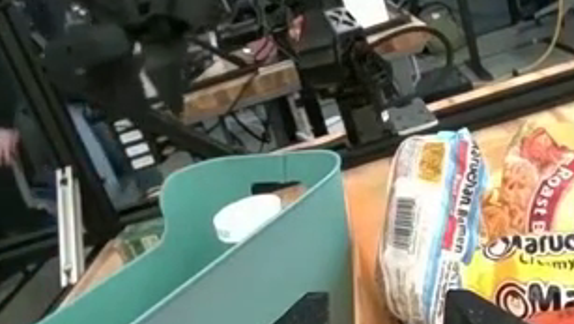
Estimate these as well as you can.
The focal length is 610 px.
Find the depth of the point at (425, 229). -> 33.9 cm
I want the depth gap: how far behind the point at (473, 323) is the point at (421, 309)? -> 24.6 cm
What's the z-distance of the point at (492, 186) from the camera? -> 39.9 cm
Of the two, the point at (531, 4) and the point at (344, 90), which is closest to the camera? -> the point at (344, 90)
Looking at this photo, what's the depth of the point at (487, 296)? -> 25.9 cm
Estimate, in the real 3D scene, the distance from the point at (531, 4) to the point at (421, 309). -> 413.8 cm
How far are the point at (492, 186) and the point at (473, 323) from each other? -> 33.3 cm
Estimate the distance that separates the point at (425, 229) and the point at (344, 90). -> 42.0 cm
